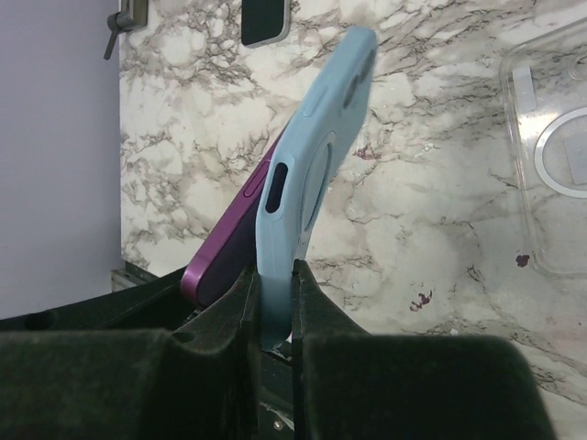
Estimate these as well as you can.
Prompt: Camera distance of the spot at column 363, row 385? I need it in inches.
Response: 1.2

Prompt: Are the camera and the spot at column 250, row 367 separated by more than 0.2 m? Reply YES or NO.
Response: NO

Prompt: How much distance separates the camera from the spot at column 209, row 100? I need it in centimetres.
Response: 46.5

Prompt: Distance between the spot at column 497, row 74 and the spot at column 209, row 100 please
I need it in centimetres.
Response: 33.9

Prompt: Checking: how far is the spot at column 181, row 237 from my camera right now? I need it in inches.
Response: 21.1

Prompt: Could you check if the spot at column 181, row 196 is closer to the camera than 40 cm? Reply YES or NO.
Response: NO

